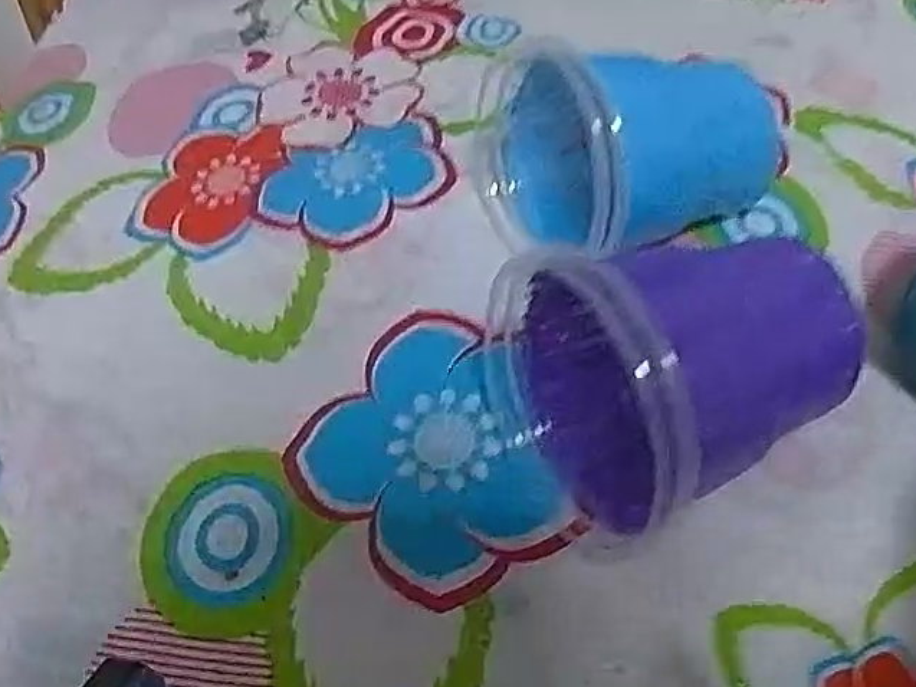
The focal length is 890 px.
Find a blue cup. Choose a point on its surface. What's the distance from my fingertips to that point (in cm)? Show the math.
Where the fingertips would meet: at (529, 645), depth ≈ 13.1 cm
Blue cup: at (606, 154), depth ≈ 23.7 cm
Forward = object depth - fingertip depth = 23.7 - 13.1 = 10.6 cm
Right of the fingertips ≈ 2.1 cm
Down from the fingertips ≈ -10.7 cm
Distance = √(forward² + right² + down²) = √(10.6² + 2.1² + (-10.7)²) = 15.2 cm
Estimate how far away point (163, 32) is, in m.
0.38
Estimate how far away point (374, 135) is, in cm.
33.1
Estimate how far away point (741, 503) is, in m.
0.24
